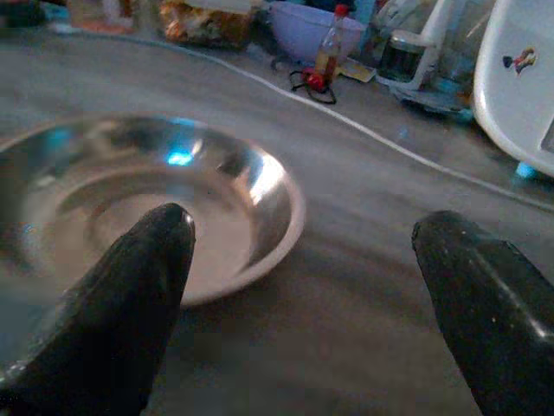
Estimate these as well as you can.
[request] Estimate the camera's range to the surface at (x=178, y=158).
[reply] 21.5 centimeters
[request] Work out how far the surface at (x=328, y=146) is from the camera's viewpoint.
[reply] 29.9 centimeters
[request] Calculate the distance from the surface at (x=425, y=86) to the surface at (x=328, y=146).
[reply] 32.6 centimeters
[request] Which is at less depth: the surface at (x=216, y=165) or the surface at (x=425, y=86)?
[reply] The surface at (x=216, y=165)
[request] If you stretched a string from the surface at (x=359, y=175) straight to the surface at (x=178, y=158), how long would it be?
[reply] 13.4 centimeters
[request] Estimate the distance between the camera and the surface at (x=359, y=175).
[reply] 26.6 centimeters
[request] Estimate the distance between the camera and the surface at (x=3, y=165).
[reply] 16.9 centimeters
